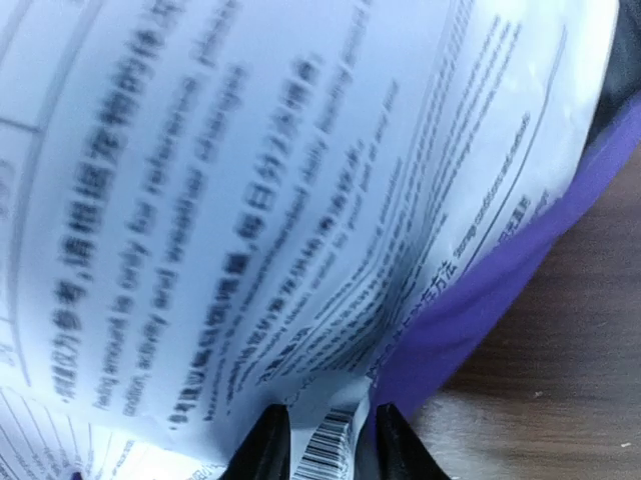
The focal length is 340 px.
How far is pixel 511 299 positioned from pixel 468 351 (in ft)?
0.099

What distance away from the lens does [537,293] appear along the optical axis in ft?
0.420

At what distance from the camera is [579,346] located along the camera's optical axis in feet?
0.382

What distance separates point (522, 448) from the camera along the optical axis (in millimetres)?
120

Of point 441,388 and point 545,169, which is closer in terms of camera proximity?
point 545,169

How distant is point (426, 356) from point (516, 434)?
0.202ft

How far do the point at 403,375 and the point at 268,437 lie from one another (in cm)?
8.7

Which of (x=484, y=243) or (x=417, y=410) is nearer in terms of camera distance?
(x=484, y=243)

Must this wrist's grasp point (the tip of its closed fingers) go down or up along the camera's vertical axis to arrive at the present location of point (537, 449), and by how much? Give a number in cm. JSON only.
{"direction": "down", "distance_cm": 4.5}

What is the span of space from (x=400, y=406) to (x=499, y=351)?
2.07 inches

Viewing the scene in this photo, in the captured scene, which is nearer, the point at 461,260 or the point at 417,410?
the point at 461,260

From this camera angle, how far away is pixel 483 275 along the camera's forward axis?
12.6cm

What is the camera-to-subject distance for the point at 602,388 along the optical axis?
10.8cm

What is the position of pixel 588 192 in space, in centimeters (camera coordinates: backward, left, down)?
(-11.9, -11.7, -2.0)

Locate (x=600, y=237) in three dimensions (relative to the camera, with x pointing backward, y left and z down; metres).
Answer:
(-0.117, -0.123, 0.000)

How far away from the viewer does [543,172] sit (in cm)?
11.4

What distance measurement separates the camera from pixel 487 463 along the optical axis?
0.411 ft

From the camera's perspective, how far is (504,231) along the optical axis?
0.393 feet

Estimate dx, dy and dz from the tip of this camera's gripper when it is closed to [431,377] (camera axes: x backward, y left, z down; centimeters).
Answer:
(-4.9, -4.7, 0.9)

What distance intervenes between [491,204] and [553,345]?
7.2 centimetres

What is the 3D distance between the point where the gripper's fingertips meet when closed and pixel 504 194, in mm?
99

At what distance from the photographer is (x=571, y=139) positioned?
0.111 m

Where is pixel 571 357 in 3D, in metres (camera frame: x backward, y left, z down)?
(-0.117, -0.110, 0.053)

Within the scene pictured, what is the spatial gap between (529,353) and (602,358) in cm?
3.8
